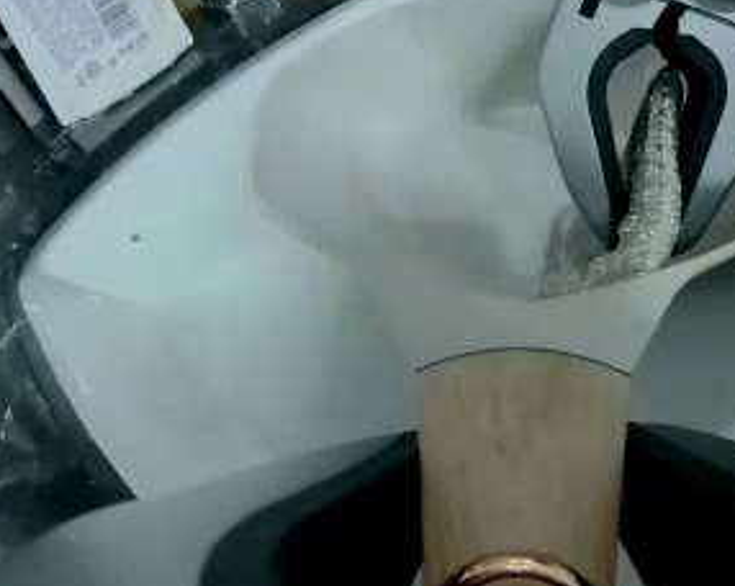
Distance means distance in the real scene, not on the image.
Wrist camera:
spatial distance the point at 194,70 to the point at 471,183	188 millimeters
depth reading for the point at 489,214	241 millimeters
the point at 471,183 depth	258 millimeters
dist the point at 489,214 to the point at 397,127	102 millimeters
